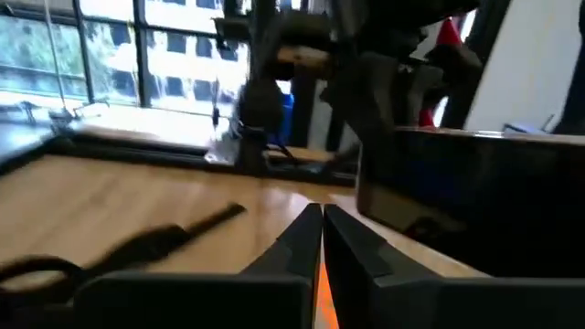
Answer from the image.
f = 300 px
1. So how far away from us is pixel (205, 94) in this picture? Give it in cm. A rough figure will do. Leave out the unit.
300
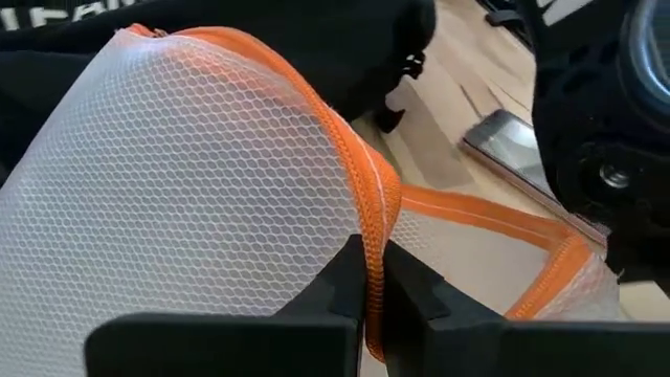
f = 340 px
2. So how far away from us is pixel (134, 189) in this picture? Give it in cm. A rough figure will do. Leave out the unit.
14
